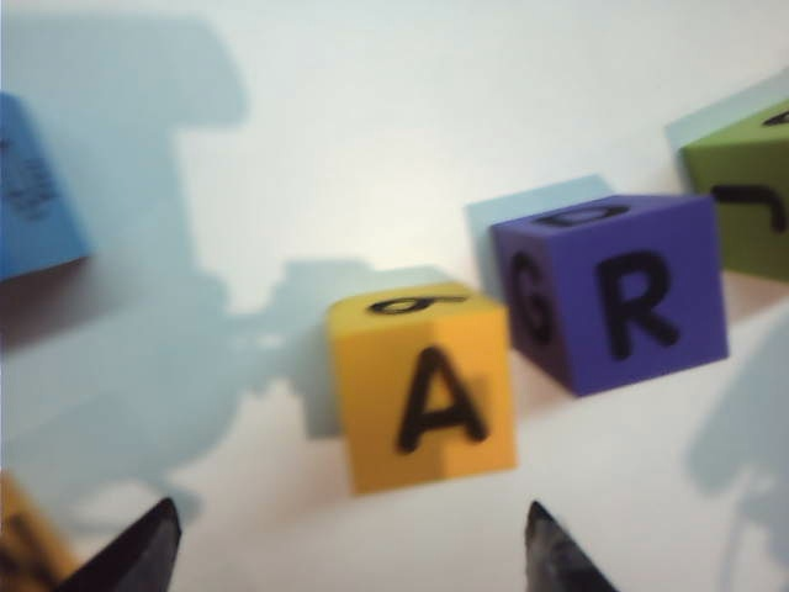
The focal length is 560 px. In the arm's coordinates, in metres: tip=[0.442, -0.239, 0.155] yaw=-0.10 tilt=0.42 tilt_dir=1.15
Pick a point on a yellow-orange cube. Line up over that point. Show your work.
Yellow-orange cube: at (417, 352)
Going straight down, the gripper lands at: (341, 412)
Error right in the image ~ 0.020 m
Error up in the image ~ 0.017 m
Image right, in the arm's axes = (cos(yaw), sin(yaw)) = (cos(-0.10), sin(-0.10)) = (0.995, -0.100)
Image up, in the arm's axes = (-sin(yaw), cos(yaw)) = (0.100, 0.995)
Move = error right * image right + error up * image up = 0.020 * (0.995, -0.100) + 0.017 * (0.100, 0.995) = (0.022, 0.015) m
New position = tip + move = (0.442, -0.239) + (0.022, 0.015) = (0.464, -0.224) m
Distance to move = sqrt(0.022**2 + 0.015**2) = 0.027 m
Lined up to begin with (within 0.02 m)? 0.027 >= 0.02, so no
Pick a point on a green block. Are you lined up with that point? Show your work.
Green block: at (737, 163)
Going straight down, the gripper lands at: (341, 412)
Error right in the image ~ 0.127 m
Error up in the image ~ 0.074 m
Image right, in the arm's axes = (cos(yaw), sin(yaw)) = (cos(-0.10), sin(-0.10)) = (0.995, -0.100)
Image up, in the arm's axes = (-sin(yaw), cos(yaw)) = (0.100, 0.995)
Move = error right * image right + error up * image up = 0.127 * (0.995, -0.100) + 0.074 * (0.100, 0.995) = (0.134, 0.061) m
New position = tip + move = (0.442, -0.239) + (0.134, 0.061) = (0.576, -0.178) m
Distance to move = sqrt(0.134**2 + 0.061**2) = 0.147 m
Lined up (within 0.02 m)? 0.147 >= 0.02, so no
